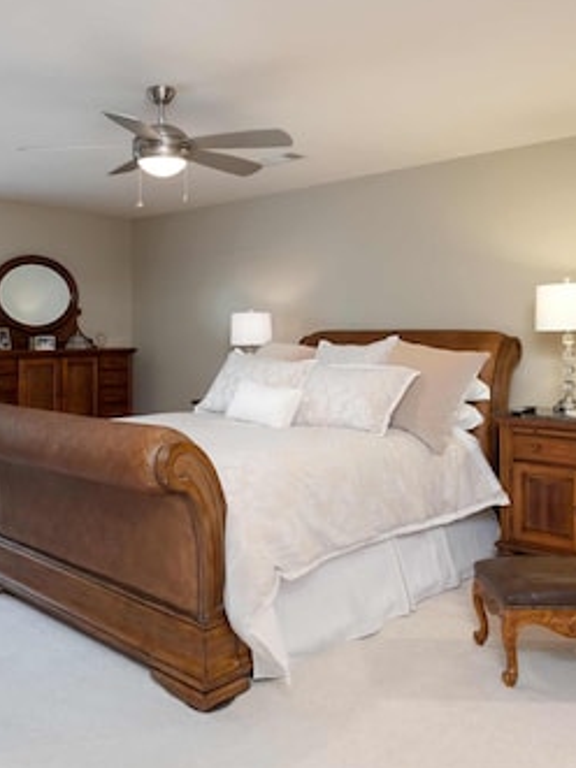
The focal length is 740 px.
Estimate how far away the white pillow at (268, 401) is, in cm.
396.5
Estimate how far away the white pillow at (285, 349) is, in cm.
486.3
